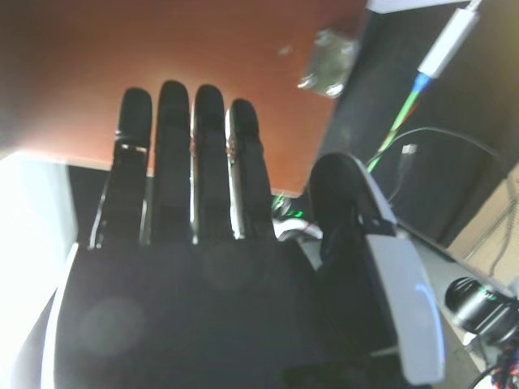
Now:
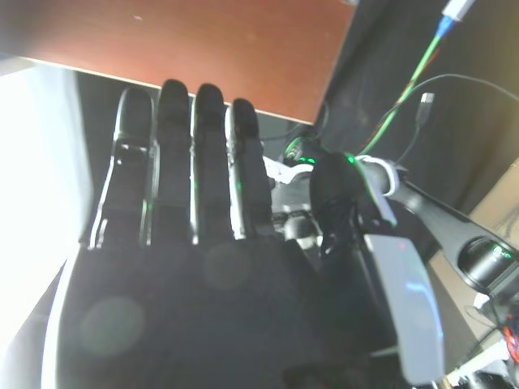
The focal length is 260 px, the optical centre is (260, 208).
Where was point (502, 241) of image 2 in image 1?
[485, 283]
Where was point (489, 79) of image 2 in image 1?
[467, 110]
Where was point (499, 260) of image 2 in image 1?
[485, 301]
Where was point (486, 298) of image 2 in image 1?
[474, 336]
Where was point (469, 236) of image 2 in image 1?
[454, 276]
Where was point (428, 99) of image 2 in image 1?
[411, 150]
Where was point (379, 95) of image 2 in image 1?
[364, 128]
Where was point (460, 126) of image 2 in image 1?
[442, 153]
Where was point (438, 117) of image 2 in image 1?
[420, 146]
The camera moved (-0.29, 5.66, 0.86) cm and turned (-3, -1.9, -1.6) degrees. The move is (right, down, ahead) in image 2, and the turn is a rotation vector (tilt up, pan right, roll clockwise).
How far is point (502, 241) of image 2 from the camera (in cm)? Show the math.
In image 1: (485, 283)
Lens distortion: too large to triangulate
Depth by eye ≈ 37.8 cm
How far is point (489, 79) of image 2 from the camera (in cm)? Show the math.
In image 1: (467, 110)
Lens distortion: too large to triangulate
Depth by eye ≈ 72.2 cm
